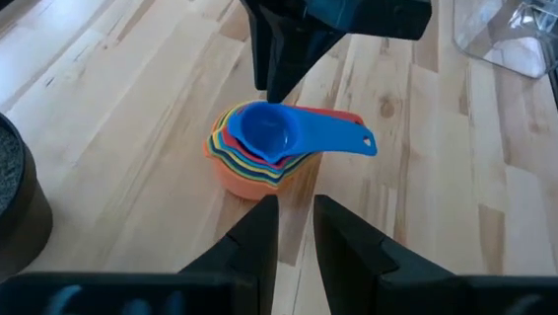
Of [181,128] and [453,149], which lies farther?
[453,149]

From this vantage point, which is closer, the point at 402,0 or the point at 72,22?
the point at 402,0

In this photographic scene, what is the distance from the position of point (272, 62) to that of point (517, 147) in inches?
14.68

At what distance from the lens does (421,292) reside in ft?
0.151

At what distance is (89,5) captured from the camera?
1.281 ft

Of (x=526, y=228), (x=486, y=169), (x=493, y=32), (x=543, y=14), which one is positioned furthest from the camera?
(x=493, y=32)

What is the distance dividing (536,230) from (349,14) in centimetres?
36.9

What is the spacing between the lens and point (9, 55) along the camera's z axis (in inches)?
13.08

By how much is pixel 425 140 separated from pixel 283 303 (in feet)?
0.838

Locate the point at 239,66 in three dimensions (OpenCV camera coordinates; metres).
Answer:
(-0.049, -0.111, 0.389)

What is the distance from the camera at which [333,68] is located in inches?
16.55

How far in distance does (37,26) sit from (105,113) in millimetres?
153

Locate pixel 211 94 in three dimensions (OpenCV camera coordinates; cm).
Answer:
(-7.7, -7.2, 36.0)

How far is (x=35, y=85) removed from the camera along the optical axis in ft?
1.055

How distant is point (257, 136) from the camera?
27.2cm

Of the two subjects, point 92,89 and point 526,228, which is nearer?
point 92,89

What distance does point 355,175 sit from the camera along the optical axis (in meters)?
0.346

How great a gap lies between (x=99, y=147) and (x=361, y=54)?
0.348 metres

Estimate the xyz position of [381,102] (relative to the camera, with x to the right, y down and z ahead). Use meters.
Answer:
(0.129, -0.070, 0.406)

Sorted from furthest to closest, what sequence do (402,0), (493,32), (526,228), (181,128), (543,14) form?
(493,32) → (543,14) → (526,228) → (181,128) → (402,0)

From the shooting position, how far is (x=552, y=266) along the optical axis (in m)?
0.339

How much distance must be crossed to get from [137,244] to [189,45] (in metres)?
0.245

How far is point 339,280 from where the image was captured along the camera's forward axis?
80 millimetres
